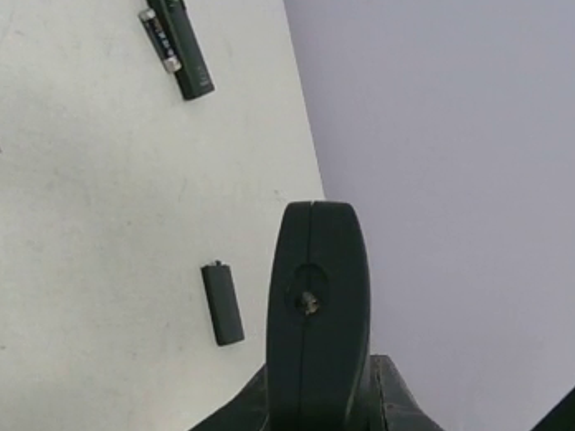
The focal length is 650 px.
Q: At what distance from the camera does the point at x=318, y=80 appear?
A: 875 millimetres, roughly.
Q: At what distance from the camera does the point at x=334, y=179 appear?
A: 853 millimetres, roughly.
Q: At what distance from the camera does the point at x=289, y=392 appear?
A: 82 millimetres, roughly.
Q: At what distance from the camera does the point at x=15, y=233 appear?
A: 296 millimetres, roughly.
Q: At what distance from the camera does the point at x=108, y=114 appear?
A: 393 millimetres, roughly.
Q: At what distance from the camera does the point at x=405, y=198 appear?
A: 819 millimetres, roughly.
